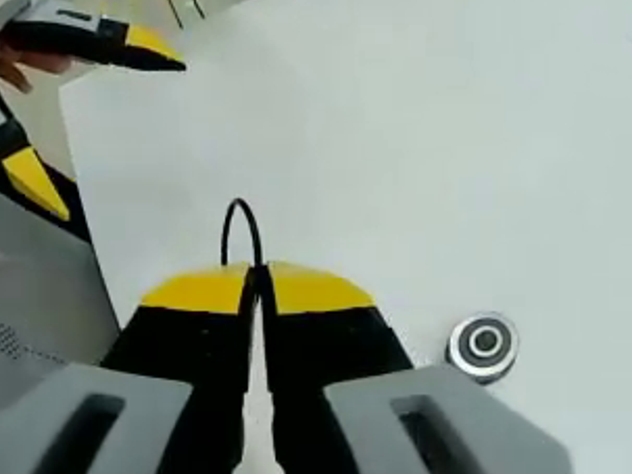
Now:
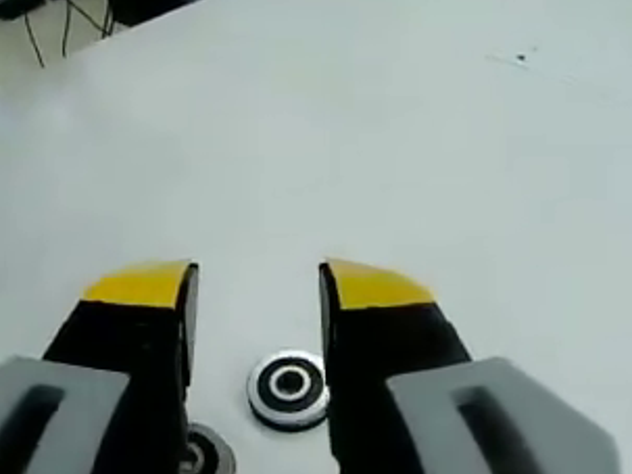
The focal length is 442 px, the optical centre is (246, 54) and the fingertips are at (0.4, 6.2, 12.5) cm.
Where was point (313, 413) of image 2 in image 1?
[500, 368]
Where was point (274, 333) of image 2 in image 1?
[465, 295]
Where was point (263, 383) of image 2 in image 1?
[463, 340]
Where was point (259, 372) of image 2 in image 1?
[460, 331]
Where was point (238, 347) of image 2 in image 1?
[436, 307]
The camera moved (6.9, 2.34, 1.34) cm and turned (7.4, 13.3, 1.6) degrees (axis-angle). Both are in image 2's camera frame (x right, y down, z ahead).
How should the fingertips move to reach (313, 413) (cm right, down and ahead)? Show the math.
Same point in image 1: (500, 368)
Lens distortion: too large to triangulate
Estimated depth ≈ 15.1 cm
Right of the camera ≈ 3.0 cm
Down from the camera ≈ 16.4 cm
From the fingertips = (right, down, depth) - fingertips = (3.0, 16.4, 15.1) - (0.4, 6.2, 12.5) = (2.6, 10.2, 2.6) cm
Between the fingers? no
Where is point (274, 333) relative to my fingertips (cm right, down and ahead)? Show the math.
Same point in image 1: (465, 295)
Lens distortion: too large to triangulate
Estimated depth ≈ 21.0 cm
Right of the camera ≈ 1.5 cm
Down from the camera ≈ 15.4 cm
From the fingertips = (right, down, depth) - fingertips = (1.5, 15.4, 21.0) - (0.4, 6.2, 12.5) = (1.1, 9.2, 8.5) cm
Between the fingers? no
